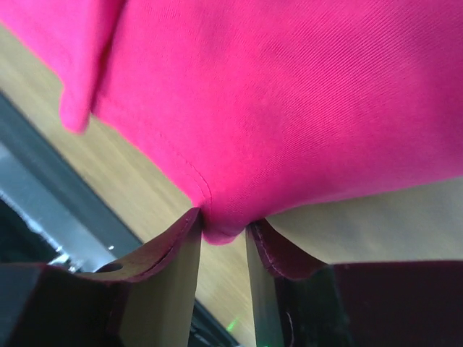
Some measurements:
- The pink cloth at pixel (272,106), left or right of the fingertips, and how much?
- 0.7 in to the right
